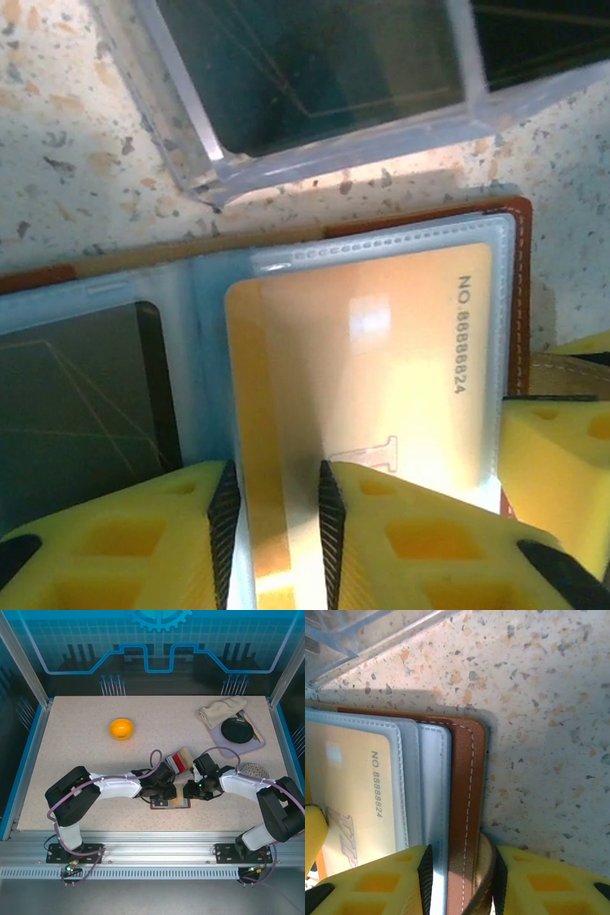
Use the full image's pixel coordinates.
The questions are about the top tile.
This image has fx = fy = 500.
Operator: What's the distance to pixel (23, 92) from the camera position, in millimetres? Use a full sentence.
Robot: The camera is separated from pixel (23, 92) by 67 mm.
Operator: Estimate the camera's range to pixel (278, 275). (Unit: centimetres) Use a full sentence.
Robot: From the lens, pixel (278, 275) is about 8.0 cm away.
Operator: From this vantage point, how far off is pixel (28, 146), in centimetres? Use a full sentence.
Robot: The range from the camera to pixel (28, 146) is 6.8 cm.
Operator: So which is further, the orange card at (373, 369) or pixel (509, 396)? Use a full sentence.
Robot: Of the orange card at (373, 369) and pixel (509, 396), the one sitting further away is pixel (509, 396).
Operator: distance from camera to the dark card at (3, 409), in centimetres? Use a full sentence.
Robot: In this image, the depth of the dark card at (3, 409) is roughly 6.8 cm.
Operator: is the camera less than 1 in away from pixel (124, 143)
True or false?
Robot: False
